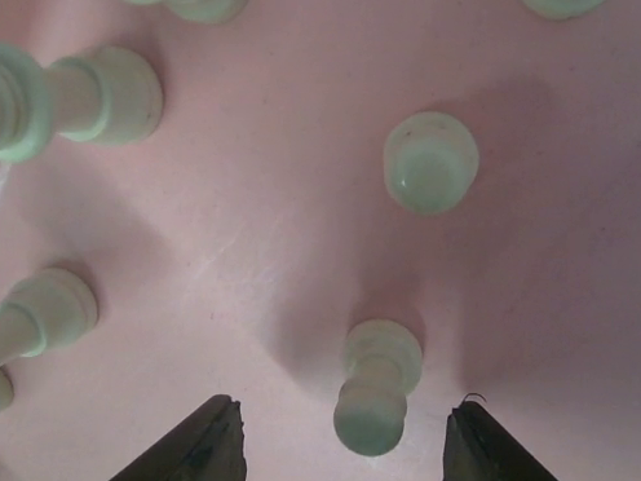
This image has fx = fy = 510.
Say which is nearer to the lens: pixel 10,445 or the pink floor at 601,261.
The pink floor at 601,261.

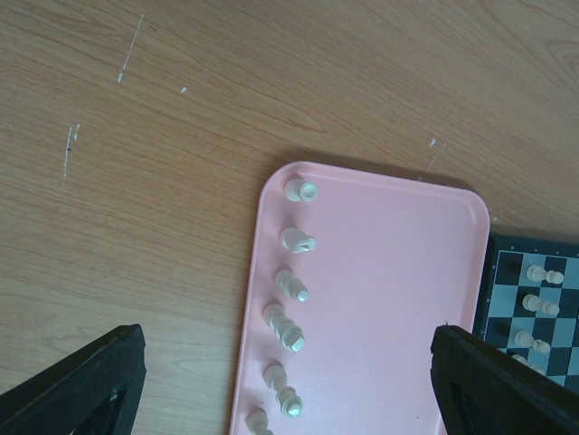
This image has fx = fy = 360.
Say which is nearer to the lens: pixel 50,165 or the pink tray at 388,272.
Pixel 50,165.

